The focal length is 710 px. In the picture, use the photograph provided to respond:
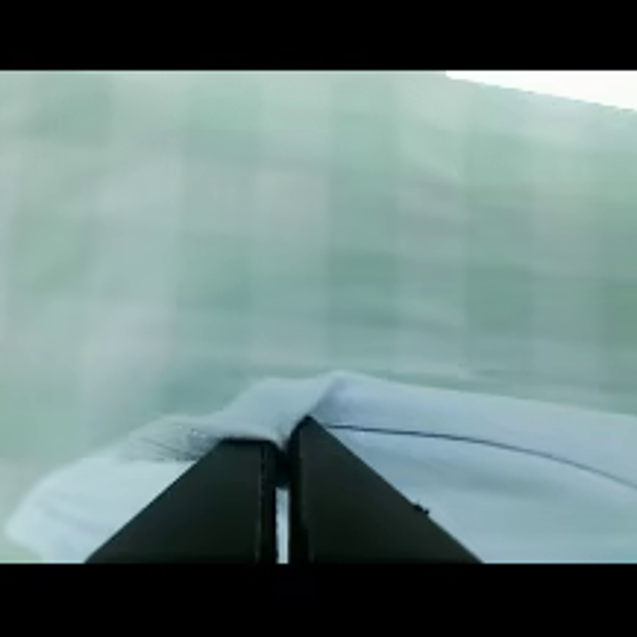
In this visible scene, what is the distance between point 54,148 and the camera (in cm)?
34.9

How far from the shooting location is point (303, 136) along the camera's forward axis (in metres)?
0.379

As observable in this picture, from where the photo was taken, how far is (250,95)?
37.7 cm

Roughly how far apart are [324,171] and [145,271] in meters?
0.109

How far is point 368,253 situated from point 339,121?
75 mm

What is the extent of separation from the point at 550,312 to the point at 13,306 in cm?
27.7

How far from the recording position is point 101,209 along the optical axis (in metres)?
0.349

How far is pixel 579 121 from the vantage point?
0.410 metres

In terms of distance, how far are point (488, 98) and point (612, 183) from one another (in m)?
0.086

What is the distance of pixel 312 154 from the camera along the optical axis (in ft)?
1.239

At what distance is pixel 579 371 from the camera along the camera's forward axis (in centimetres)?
38.7

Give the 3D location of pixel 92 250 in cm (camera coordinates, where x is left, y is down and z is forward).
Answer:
(11.1, -3.3, 34.4)

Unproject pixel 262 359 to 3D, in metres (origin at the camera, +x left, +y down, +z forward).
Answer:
(0.028, 0.021, 0.352)

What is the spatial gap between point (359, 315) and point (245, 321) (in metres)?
0.059

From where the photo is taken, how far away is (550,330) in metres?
0.387

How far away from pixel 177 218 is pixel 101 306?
0.059m

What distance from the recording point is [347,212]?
0.374 m

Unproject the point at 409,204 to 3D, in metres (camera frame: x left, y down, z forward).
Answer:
(-0.049, -0.061, 0.381)
